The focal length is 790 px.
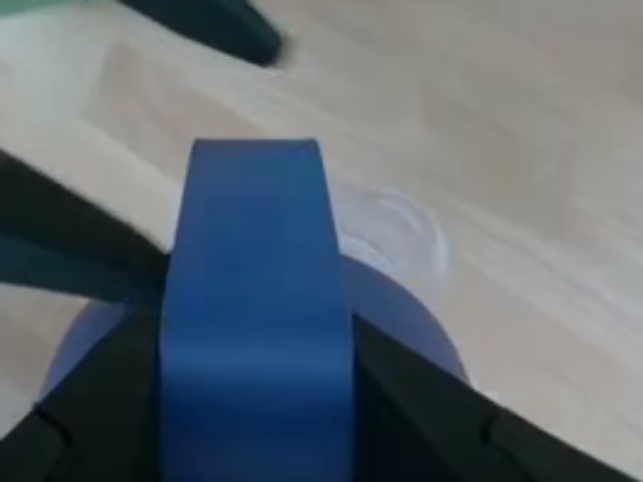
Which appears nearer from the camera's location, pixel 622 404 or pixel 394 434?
pixel 394 434

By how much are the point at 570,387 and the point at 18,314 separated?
1.008ft

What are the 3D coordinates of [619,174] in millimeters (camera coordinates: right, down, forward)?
(117, -27, 345)

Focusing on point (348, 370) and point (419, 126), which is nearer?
point (348, 370)

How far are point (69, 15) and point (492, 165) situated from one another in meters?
0.226

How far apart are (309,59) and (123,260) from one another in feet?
0.822

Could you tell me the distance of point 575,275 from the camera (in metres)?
0.361

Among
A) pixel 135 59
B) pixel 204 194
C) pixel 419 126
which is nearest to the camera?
pixel 204 194

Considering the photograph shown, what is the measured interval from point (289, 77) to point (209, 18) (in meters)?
0.256

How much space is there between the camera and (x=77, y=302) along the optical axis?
44.6 centimetres

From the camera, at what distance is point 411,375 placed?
8.6 centimetres

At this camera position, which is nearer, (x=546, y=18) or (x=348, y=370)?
(x=348, y=370)

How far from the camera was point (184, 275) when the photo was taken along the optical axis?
0.329 ft

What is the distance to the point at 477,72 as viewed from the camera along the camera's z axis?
0.350 meters

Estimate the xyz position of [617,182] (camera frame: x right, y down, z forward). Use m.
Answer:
(0.117, -0.024, 0.346)

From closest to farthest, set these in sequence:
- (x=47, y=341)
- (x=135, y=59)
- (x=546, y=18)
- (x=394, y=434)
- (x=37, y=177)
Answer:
(x=394, y=434), (x=37, y=177), (x=546, y=18), (x=135, y=59), (x=47, y=341)

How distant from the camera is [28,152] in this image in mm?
430

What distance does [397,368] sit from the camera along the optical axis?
89mm

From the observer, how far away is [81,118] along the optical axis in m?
0.415

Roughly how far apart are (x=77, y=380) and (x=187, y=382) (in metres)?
0.013

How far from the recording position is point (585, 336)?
0.366m

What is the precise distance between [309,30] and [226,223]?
269 millimetres

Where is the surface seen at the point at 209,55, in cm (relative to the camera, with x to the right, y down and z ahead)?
(-5.6, -9.2, 38.4)
